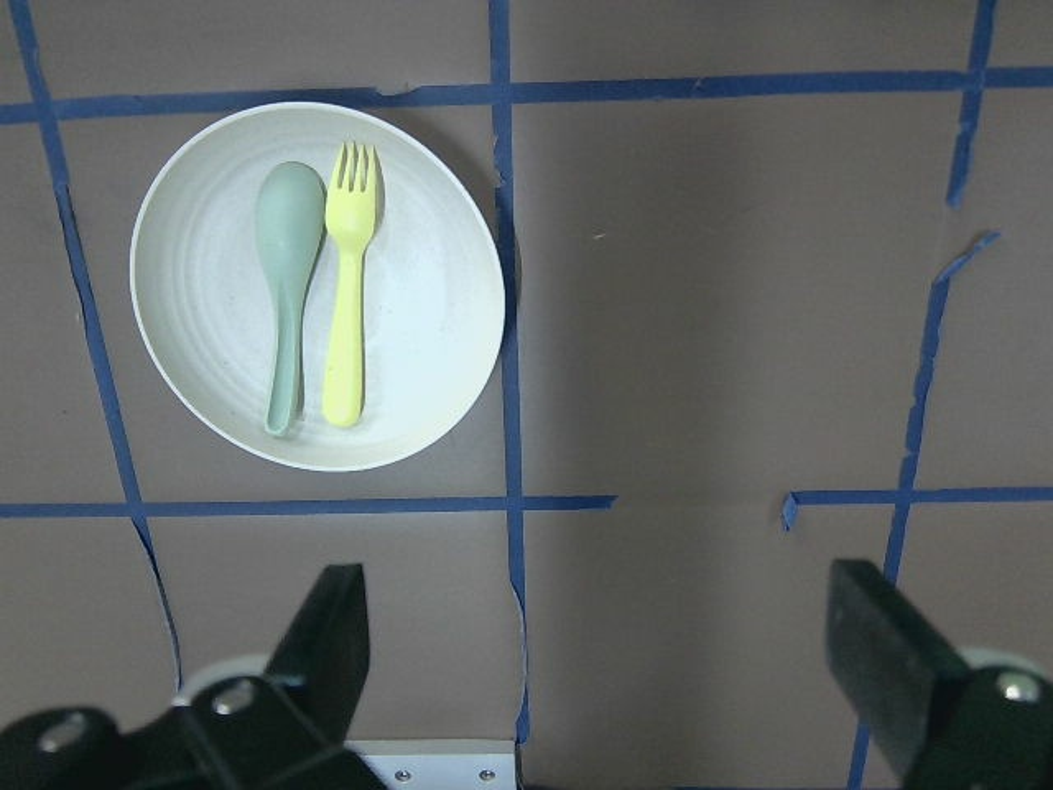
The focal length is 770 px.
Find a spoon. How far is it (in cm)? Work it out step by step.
Position in the image: (290, 204)
Edges: (289, 162), (289, 423)
Size in pixels = 423 - 162 = 261 px
Actual size ~ 14.4 cm
Depth = focal length * actual size / size in pixels = 770 * 14.4 / 261 = 42.5 cm
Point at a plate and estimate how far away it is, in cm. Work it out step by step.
Position in the image: (433, 320)
Edges: (179, 149), (454, 424)
Size in pixels = sqrt((454 - 179)**2 + (424 - 149)**2) = 389 px
Actual size ~ 19.9 cm
Depth = focal length * actual size / size in pixels = 770 * 19.9 / 389 = 39.4 cm
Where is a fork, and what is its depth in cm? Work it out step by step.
Position in the image: (352, 185)
Edges: (336, 424), (355, 144)
Size in pixels = sqrt((355 - 336)**2 + (424 - 144)**2) = 281 px
Actual size ~ 15.5 cm
Depth = focal length * actual size / size in pixels = 770 * 15.5 / 281 = 42.5 cm
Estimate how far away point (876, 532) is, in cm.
47.9
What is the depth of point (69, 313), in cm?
43.8
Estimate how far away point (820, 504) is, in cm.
47.3
